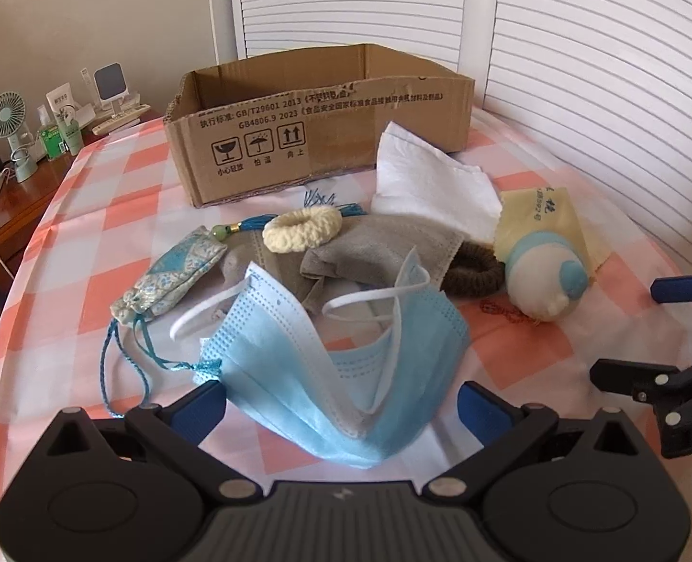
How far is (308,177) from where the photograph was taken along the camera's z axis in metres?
0.279

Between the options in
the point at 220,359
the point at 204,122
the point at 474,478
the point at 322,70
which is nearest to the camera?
the point at 474,478

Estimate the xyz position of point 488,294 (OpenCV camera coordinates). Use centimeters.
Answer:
(8.1, 0.7, 19.1)

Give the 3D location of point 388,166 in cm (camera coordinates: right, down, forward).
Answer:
(3.1, -8.5, 25.6)

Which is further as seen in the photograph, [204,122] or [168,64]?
[168,64]

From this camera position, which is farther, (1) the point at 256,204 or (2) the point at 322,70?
(2) the point at 322,70

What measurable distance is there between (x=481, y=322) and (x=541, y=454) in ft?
0.356

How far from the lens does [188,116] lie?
0.209m

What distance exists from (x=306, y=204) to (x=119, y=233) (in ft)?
0.522

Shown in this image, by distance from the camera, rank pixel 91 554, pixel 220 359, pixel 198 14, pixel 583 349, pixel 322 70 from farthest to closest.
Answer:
pixel 198 14, pixel 322 70, pixel 583 349, pixel 220 359, pixel 91 554

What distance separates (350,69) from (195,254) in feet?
1.313

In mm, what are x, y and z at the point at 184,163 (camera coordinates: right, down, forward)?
(-116, -86, 230)

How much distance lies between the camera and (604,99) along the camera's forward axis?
32.1cm

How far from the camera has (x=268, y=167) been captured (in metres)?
0.261

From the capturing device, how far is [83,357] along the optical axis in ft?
0.560

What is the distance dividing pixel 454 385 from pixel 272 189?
202 mm

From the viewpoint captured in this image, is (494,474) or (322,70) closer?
(494,474)

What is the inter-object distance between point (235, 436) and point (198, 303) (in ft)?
0.285

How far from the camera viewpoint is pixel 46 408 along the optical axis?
0.471 ft

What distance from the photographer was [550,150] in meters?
0.426

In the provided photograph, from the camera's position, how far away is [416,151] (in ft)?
0.884

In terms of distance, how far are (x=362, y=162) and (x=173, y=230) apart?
16.2 centimetres

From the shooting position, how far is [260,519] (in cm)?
4.9
